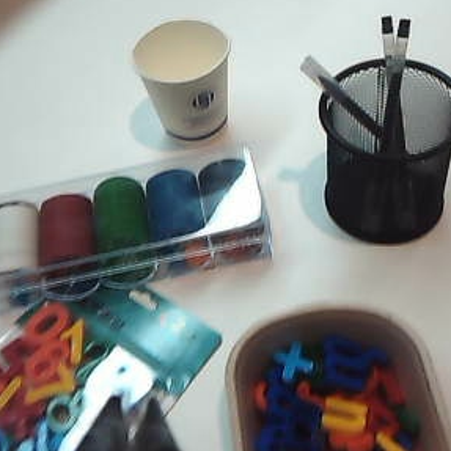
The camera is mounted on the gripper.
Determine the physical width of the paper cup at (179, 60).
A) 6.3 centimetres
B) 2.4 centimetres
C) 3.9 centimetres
A) 6.3 centimetres
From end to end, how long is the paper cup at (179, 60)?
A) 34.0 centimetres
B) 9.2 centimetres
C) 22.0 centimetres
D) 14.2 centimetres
B) 9.2 centimetres
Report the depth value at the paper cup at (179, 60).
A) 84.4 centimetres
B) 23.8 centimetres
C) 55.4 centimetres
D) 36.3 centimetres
C) 55.4 centimetres
